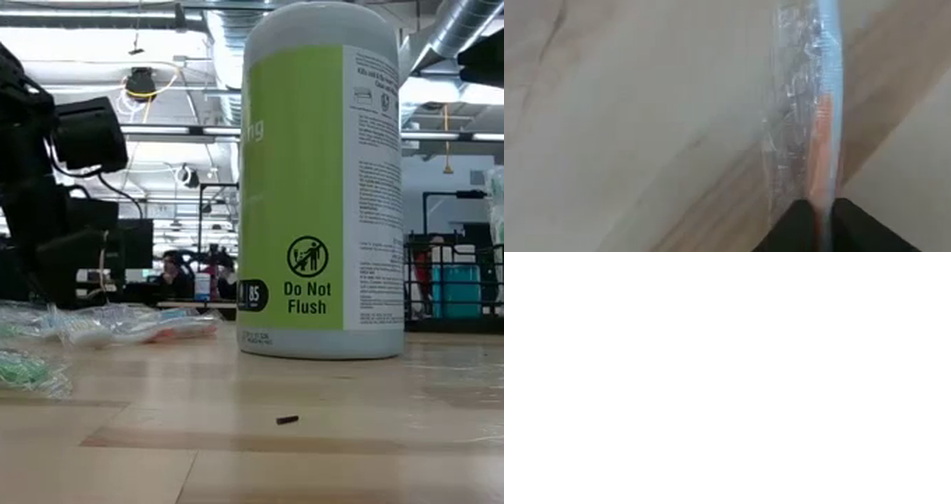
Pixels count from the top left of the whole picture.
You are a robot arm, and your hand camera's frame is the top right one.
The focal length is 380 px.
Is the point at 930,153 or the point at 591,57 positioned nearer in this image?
the point at 930,153

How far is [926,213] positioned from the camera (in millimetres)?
99

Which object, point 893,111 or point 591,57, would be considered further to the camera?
point 591,57

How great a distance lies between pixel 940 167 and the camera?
100 mm

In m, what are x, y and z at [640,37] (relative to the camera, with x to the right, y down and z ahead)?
(-0.026, -0.027, 0.125)

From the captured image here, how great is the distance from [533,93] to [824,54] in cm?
9.2

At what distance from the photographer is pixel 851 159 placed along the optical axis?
106mm

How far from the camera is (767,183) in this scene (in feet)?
0.36

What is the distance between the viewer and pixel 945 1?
10.4cm

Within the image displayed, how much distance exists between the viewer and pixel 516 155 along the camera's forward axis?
5.15 inches

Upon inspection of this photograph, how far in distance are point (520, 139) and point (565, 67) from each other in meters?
0.03

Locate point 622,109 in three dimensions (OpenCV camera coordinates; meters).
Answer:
(-0.031, -0.005, 0.124)

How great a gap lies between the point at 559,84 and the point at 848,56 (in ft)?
0.30

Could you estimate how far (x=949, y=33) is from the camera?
0.337 feet

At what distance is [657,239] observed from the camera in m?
0.12

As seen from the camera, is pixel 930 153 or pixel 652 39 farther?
pixel 652 39

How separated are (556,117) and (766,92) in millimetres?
67
